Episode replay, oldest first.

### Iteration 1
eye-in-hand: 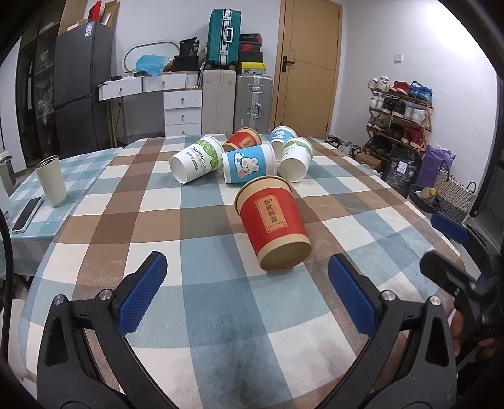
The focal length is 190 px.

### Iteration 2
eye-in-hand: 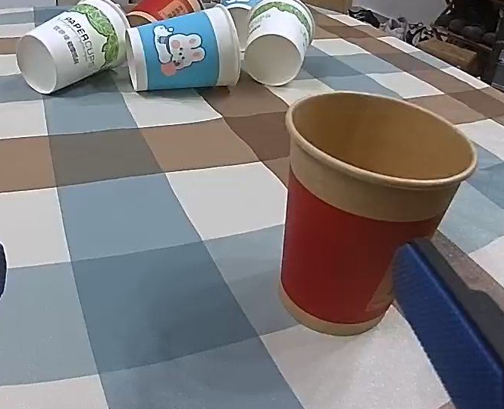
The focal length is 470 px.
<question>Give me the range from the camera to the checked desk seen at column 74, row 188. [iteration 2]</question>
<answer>29.5 centimetres</answer>
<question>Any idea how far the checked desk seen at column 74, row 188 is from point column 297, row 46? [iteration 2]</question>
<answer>27.2 centimetres</answer>
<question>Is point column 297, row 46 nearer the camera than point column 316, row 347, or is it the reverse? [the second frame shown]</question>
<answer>Point column 316, row 347</answer>
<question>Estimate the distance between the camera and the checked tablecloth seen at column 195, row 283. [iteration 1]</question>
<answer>20.3 centimetres</answer>
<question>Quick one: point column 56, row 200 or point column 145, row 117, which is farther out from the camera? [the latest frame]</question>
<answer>Point column 145, row 117</answer>
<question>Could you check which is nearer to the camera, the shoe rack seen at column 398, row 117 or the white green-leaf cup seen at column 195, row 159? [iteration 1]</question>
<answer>The white green-leaf cup</answer>
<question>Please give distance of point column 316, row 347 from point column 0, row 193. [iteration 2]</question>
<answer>21.6 centimetres</answer>
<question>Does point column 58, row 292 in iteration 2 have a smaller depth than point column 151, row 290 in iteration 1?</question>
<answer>Nope</answer>
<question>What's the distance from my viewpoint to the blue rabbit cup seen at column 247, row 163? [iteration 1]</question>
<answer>35.0 centimetres</answer>
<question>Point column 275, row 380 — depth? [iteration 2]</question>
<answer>20.2 centimetres</answer>
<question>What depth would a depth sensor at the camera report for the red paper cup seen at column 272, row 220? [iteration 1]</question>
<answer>20.3 centimetres</answer>
